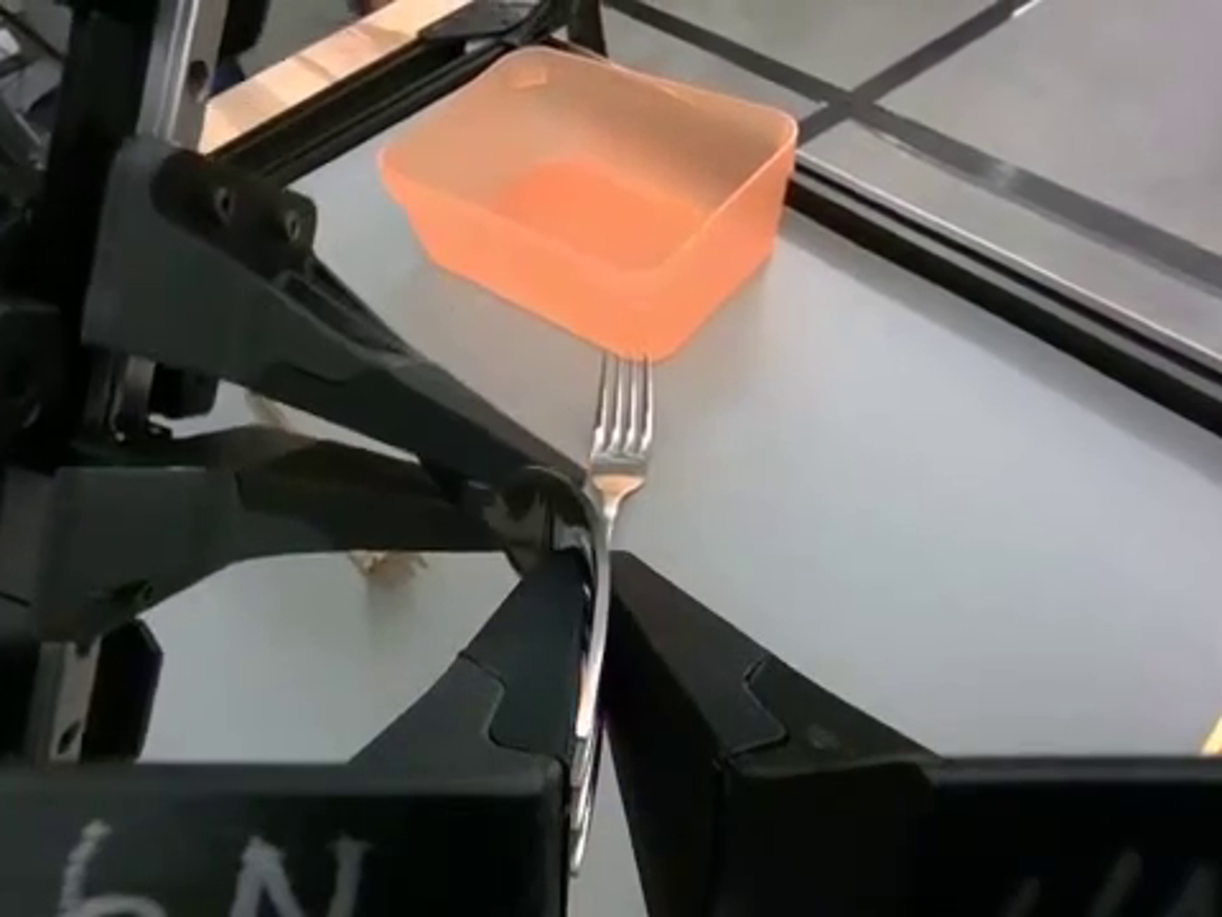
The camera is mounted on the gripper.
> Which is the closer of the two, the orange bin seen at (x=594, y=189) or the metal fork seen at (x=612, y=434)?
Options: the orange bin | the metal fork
the metal fork
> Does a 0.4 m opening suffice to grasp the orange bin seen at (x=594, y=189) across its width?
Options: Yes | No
Yes
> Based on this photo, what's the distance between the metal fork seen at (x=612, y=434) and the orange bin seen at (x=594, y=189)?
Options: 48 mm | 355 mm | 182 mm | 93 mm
182 mm
